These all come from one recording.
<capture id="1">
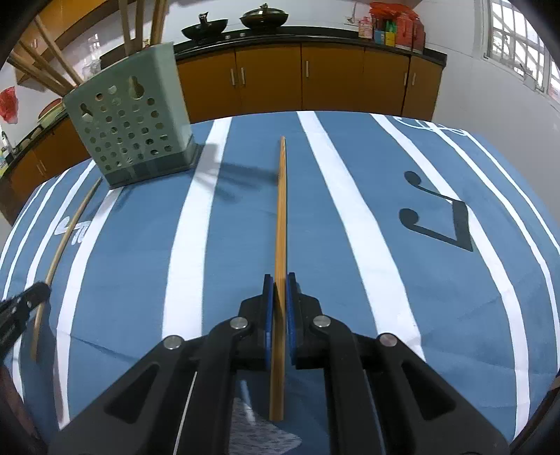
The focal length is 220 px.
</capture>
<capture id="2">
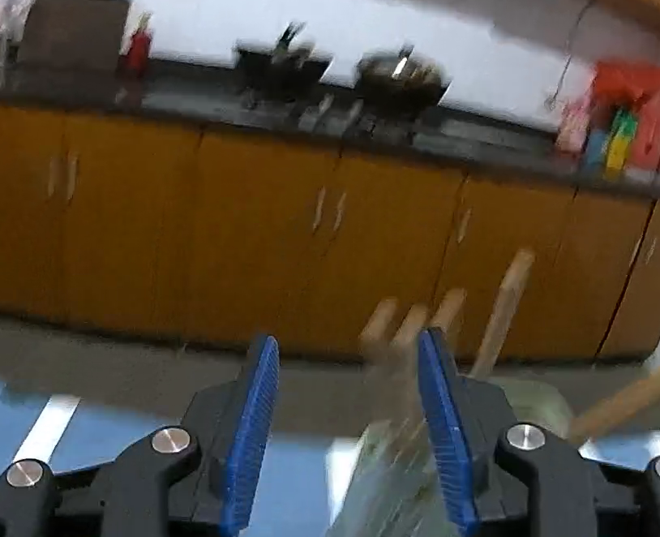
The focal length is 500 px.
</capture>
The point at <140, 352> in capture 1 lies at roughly 4.0 inches from the camera.
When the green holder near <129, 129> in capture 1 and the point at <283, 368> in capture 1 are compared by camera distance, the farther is the green holder near <129, 129> in capture 1.
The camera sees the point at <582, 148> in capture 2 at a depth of 75.4 inches.
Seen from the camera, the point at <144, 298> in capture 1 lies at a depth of 5.0 inches.
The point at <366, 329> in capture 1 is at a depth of 4.3 inches.
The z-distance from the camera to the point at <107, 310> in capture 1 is 4.6 inches.
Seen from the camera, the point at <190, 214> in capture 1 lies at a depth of 6.9 inches.
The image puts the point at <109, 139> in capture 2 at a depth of 48.3 inches.
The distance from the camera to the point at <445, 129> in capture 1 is 12.4 inches.
